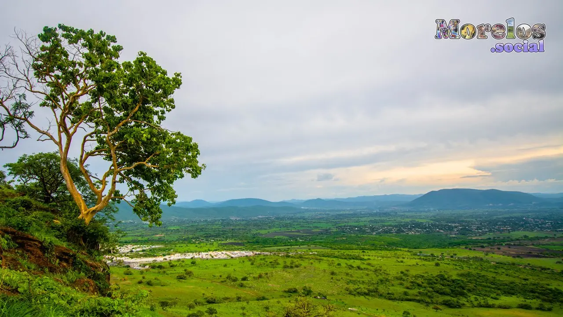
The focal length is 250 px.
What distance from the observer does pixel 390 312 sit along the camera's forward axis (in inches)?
1924

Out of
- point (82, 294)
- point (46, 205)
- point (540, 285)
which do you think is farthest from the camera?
point (540, 285)

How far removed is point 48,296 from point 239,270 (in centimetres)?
7546

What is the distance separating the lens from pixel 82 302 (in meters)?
7.86

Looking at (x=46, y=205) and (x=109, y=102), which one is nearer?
(x=109, y=102)

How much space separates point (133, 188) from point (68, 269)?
20.5 ft

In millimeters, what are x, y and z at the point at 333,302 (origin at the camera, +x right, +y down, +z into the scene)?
(10603, 29554, 51219)

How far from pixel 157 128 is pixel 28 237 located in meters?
8.31

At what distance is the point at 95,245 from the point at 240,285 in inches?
1975

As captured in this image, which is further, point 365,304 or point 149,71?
point 365,304

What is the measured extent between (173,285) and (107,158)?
4549cm

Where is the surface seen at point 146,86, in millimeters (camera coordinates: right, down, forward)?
(-8860, -4755, 16406)

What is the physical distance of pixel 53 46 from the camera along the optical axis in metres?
15.3

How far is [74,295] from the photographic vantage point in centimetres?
823

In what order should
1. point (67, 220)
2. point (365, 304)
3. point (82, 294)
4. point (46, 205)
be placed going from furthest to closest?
point (365, 304)
point (46, 205)
point (67, 220)
point (82, 294)

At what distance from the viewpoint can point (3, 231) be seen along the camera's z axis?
37.2ft

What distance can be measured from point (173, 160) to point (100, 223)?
7330mm

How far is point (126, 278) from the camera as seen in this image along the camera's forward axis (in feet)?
175

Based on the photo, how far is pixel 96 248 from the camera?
16.4 metres

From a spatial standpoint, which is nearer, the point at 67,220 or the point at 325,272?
the point at 67,220

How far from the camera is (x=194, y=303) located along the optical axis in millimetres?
42594

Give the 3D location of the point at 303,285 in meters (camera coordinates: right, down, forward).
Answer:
(5.54, 32.29, 63.53)

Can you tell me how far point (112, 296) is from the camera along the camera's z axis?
34.0 ft
